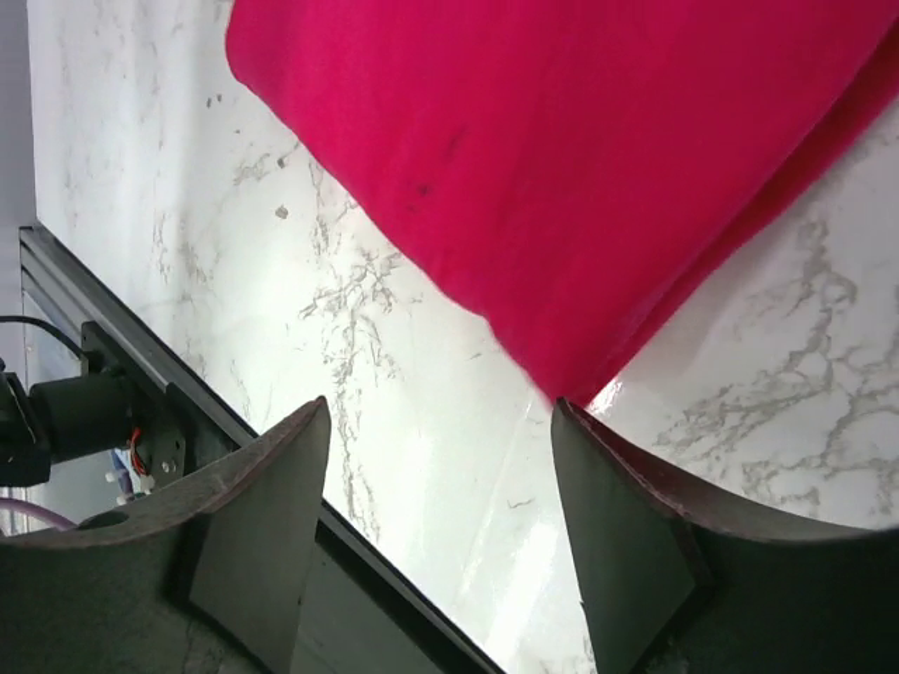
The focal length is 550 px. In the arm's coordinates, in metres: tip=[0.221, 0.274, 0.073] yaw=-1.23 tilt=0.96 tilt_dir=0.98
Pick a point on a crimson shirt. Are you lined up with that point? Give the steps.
Crimson shirt: pixel (562, 169)
Spot straight below the gripper: (558, 375)
Error right in the image ≈ 0.017 m
Error up in the image ≈ 0.067 m
Image right, in the arm's axes = (cos(yaw), sin(yaw)) = (cos(-1.23), sin(-1.23)) = (0.334, -0.942)
Image up, in the arm's axes = (-sin(yaw), cos(yaw)) = (0.942, 0.334)
Move = error right * image right + error up * image up = 0.017 * (0.334, -0.942) + 0.067 * (0.942, 0.334) = (0.069, 0.006) m
Goal = tip + move = (0.221, 0.274) + (0.069, 0.006) = (0.290, 0.280) m
Length of the move = sqrt(0.069^2 + 0.006^2) = 0.069 m
Lined up (within 0.02 m)? 0.069 >= 0.02, so no
